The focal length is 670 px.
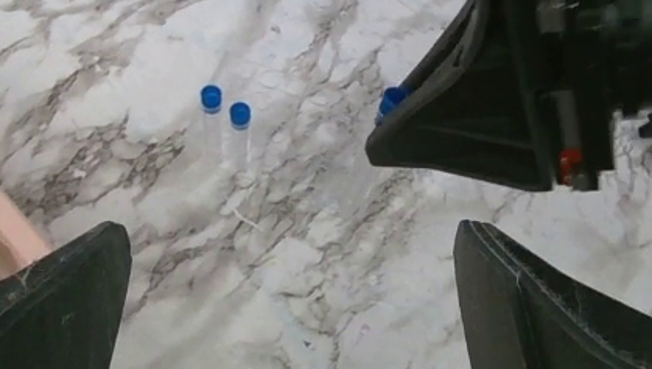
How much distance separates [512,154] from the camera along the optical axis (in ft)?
0.86

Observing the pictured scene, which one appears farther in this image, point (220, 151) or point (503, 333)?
point (220, 151)

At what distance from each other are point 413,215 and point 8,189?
27.9 centimetres

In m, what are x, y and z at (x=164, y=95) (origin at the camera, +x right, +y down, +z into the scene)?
(-0.120, -0.066, 0.498)

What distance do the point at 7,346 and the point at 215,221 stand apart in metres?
0.38

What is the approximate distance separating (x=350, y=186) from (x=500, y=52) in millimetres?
267

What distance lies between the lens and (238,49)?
0.52m

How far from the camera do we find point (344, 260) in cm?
46.0

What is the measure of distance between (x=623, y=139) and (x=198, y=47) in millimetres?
335

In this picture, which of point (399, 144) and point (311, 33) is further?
point (311, 33)

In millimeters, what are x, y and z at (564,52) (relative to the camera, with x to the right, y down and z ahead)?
(73, -41, 204)

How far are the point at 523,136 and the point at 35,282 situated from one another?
188mm

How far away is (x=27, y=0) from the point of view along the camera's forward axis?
521mm

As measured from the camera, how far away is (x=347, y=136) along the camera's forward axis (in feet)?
1.63

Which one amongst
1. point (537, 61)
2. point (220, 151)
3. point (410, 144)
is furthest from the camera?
point (220, 151)

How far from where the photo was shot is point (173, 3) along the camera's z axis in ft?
1.74

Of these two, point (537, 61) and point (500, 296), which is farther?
point (537, 61)

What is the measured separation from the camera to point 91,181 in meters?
0.47

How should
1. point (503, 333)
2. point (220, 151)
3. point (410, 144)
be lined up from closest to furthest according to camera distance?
1. point (503, 333)
2. point (410, 144)
3. point (220, 151)

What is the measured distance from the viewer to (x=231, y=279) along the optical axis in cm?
44.9

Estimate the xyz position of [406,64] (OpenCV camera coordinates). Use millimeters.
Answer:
(63, -94, 526)

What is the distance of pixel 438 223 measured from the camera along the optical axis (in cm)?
47.7

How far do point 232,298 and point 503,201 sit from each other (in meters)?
0.20
